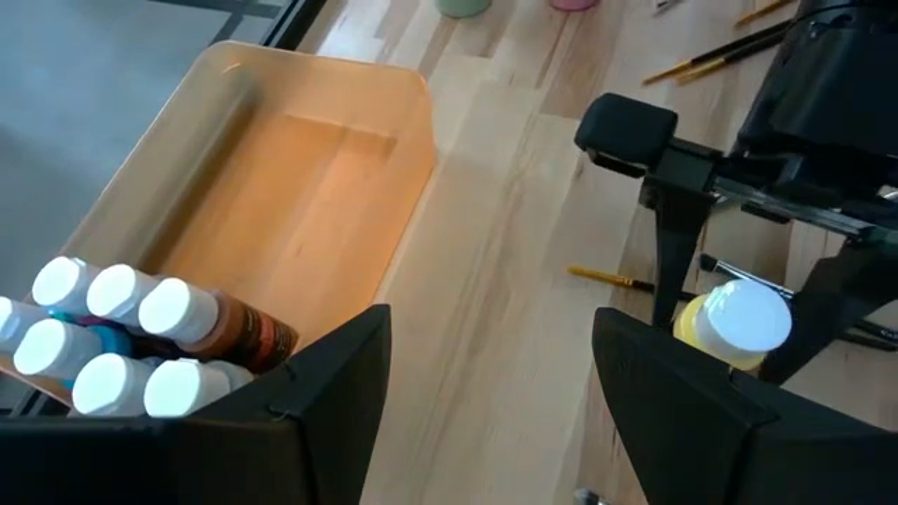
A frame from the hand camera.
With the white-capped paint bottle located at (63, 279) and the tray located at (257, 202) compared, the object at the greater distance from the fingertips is the tray.
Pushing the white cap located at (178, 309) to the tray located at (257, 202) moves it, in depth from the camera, farther
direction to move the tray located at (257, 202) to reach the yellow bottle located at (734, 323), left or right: right
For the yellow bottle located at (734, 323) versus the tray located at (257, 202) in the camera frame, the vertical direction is down.
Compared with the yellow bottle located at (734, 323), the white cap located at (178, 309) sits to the left in the photo.
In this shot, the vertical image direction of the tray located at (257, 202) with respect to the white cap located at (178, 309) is up.
